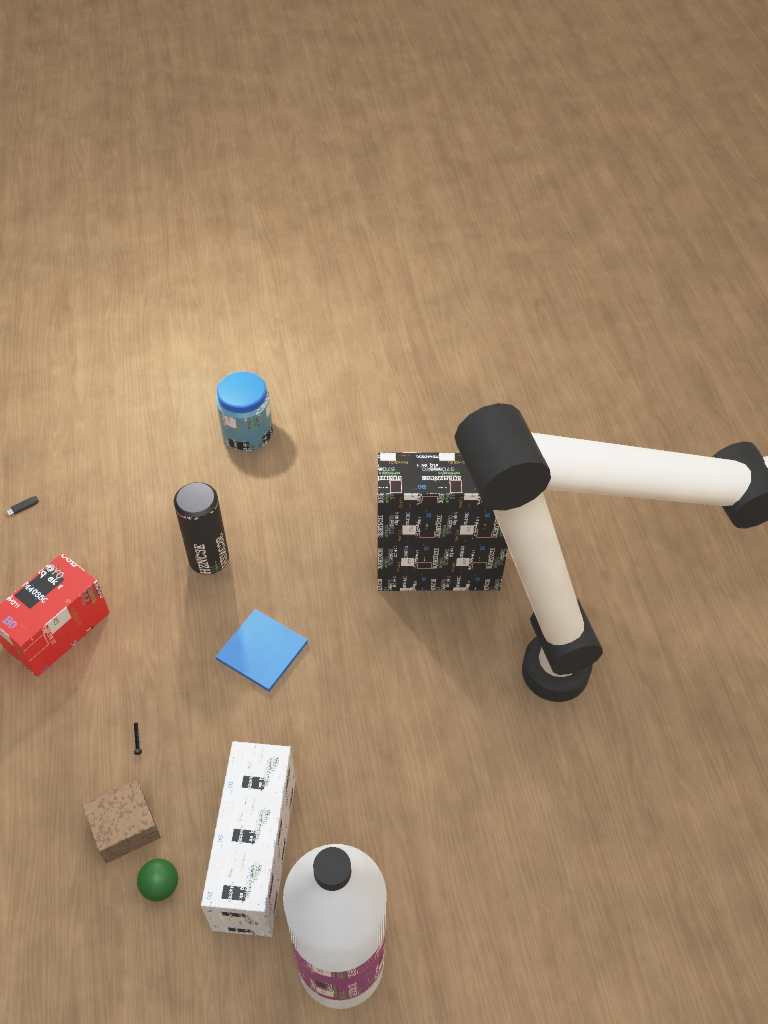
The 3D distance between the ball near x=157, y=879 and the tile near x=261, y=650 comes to 0.30 m.
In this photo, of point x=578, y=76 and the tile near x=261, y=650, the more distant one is point x=578, y=76.
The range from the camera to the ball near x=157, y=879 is 1.09 m.
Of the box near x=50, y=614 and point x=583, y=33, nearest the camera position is the box near x=50, y=614.
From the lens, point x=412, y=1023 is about 1.04 m away.
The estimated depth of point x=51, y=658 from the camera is 1.27 m.
